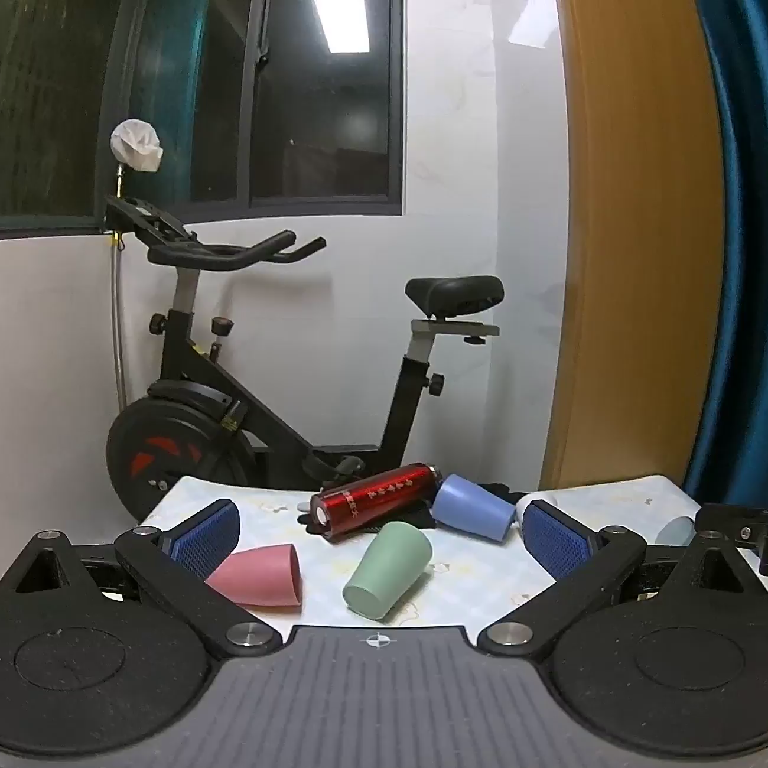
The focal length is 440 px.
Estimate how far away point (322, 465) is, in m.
0.858
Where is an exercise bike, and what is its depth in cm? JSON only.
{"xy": [195, 422], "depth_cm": 101.3}
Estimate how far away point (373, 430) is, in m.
1.341
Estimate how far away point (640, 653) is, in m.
0.050
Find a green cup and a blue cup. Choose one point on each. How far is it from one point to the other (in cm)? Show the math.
Green cup: at (399, 553), depth ≈ 46.2 cm
Blue cup: at (468, 507), depth ≈ 57.0 cm
Gap across the image ≈ 9.7 cm
Depth gap = 57.0 - 46.2 = 10.8 cm
Straight-line distance = √(gap across the image² + depth gap²) = √(9.7² + 10.8²) = 14.5 cm
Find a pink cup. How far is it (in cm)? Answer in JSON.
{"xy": [264, 577], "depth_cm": 41.8}
